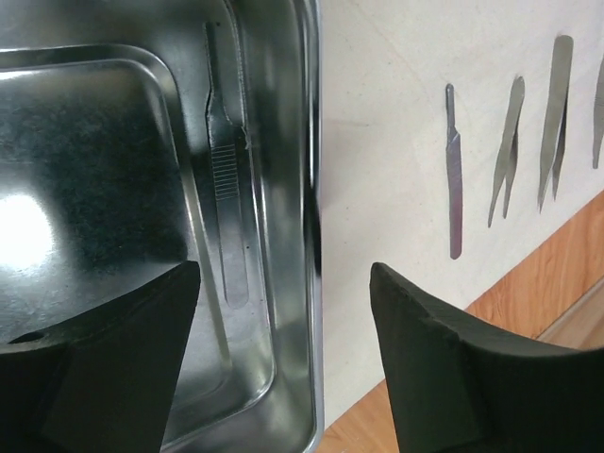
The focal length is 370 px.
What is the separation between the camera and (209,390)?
198mm

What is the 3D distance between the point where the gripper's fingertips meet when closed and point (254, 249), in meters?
0.027

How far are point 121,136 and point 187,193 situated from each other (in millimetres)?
31

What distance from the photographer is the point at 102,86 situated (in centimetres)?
11.4

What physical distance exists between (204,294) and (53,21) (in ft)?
0.375

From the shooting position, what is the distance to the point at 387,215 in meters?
0.204

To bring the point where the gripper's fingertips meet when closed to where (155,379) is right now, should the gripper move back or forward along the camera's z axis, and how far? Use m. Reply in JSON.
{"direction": "back", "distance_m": 0.046}

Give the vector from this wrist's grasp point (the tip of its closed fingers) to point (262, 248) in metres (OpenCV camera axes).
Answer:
(-0.011, -0.008, 0.024)

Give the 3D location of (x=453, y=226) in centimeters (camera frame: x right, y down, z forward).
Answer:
(10.1, 0.1, 23.9)

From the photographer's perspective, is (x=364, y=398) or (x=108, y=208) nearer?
(x=108, y=208)

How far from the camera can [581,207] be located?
31.7 cm

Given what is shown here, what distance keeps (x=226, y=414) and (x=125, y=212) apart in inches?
5.62

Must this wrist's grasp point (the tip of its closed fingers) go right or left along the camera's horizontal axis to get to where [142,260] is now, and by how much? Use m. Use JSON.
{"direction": "left", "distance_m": 0.056}

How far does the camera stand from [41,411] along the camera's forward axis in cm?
6.0

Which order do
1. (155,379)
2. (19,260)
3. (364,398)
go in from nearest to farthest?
(155,379) → (19,260) → (364,398)

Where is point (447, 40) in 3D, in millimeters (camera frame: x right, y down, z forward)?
(69, -86, 170)

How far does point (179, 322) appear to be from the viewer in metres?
0.124

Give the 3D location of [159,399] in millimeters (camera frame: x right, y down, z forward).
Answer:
(-41, 52, 107)

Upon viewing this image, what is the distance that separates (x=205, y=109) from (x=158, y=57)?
0.89 inches

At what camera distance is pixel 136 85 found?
11.8cm

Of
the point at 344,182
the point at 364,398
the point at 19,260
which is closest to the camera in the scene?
the point at 19,260

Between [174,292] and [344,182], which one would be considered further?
[344,182]

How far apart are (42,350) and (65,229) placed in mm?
79

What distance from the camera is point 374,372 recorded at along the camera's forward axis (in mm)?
276

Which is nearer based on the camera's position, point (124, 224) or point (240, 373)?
point (124, 224)

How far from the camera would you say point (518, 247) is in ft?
0.969

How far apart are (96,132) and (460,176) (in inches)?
7.53
